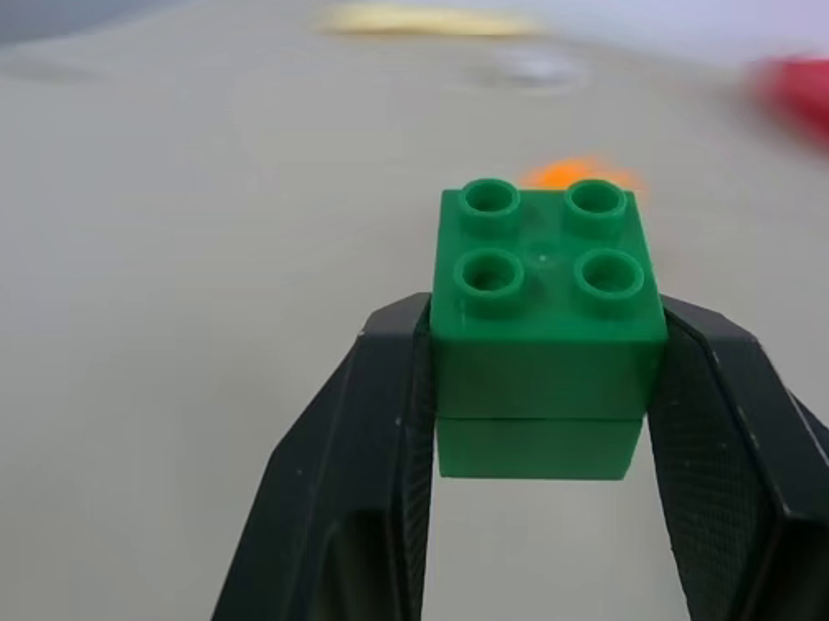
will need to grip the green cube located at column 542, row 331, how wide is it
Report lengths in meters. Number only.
0.030

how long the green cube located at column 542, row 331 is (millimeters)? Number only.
46

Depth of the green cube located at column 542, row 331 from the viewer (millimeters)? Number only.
84

